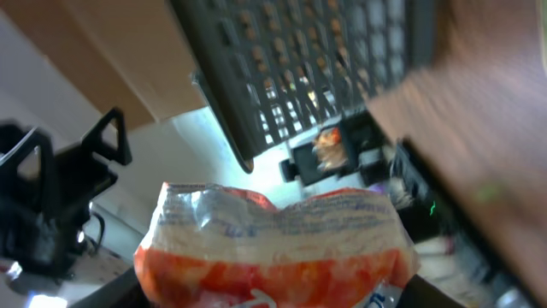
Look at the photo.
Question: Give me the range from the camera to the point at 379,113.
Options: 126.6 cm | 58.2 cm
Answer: 58.2 cm

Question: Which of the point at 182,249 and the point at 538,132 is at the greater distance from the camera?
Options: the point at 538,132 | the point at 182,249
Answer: the point at 538,132

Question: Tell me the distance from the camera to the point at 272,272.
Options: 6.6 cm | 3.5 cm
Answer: 6.6 cm

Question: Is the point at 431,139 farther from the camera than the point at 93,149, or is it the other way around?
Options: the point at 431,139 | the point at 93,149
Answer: the point at 431,139

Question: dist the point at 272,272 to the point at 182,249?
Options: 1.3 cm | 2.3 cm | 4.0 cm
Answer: 2.3 cm

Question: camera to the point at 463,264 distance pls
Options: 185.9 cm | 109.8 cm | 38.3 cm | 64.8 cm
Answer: 38.3 cm

